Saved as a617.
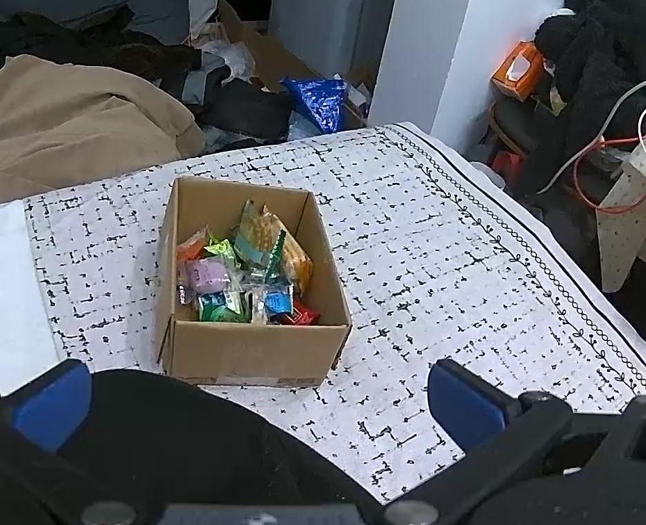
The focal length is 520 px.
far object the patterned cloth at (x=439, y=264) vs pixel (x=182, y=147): pixel (x=182, y=147)
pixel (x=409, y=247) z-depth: 67.8 centimeters
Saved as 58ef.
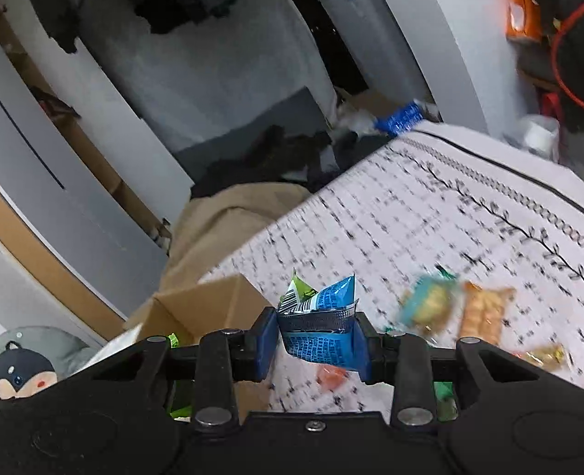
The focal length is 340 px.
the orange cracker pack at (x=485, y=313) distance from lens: 24.8 centimeters
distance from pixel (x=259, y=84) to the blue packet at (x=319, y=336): 196.0 centimeters
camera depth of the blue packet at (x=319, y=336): 12.9 centimeters
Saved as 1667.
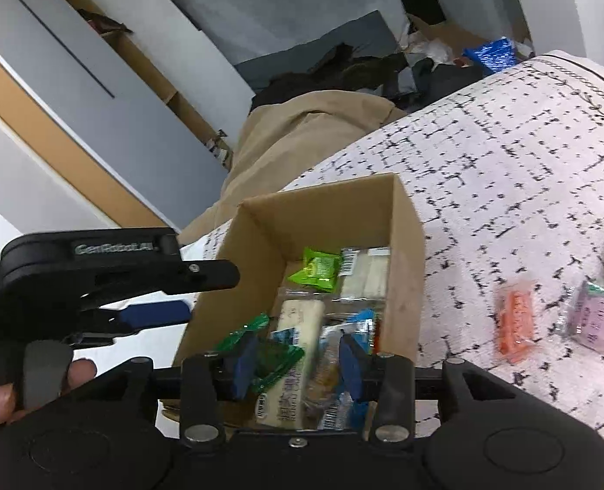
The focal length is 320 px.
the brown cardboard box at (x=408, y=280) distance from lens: 20.5 centimeters
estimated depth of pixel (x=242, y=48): 154.9 centimeters
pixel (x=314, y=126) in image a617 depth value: 151.6 centimeters
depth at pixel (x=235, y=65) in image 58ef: 176.2 centimeters
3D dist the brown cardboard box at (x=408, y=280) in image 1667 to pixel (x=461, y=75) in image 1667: 124.3 centimeters
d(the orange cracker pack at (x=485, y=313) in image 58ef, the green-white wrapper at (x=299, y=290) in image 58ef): 19.2 centimeters
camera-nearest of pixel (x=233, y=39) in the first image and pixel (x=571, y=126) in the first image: pixel (x=571, y=126) in the first image
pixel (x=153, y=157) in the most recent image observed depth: 107.1 centimeters
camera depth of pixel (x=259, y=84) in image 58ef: 184.5 centimeters
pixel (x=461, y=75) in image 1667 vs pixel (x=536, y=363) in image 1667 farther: pixel (x=461, y=75) in image 1667
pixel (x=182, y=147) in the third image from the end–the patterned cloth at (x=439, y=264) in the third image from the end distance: 70.9 centimeters
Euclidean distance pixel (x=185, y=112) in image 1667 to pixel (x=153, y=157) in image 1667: 69.9 centimeters
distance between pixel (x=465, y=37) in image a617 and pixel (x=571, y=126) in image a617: 32.3 centimeters
